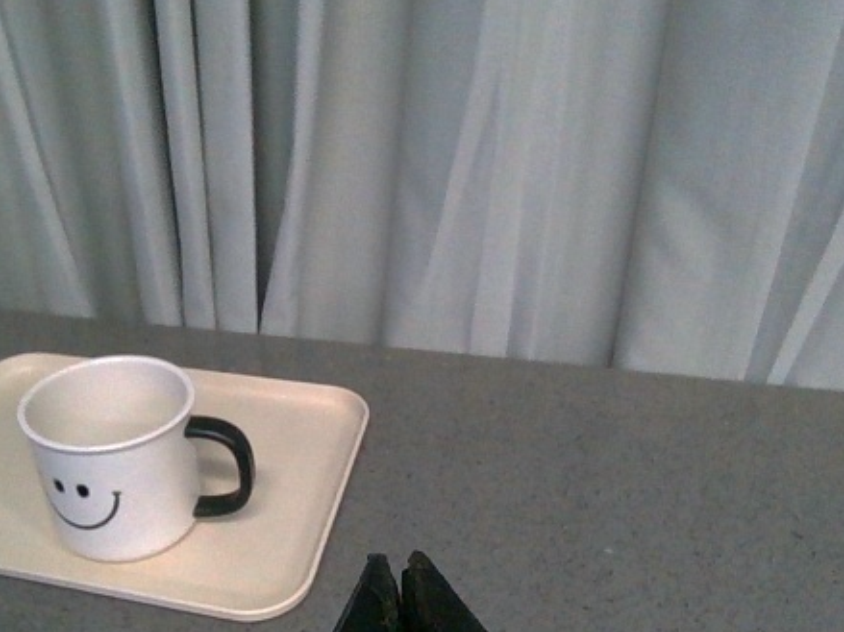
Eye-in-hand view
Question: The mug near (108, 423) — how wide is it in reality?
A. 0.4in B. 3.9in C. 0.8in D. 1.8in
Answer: B.

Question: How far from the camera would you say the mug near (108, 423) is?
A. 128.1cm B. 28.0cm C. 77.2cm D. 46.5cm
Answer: D.

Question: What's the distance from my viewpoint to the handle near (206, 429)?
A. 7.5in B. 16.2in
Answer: B.

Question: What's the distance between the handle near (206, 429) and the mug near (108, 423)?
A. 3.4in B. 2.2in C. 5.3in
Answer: A.

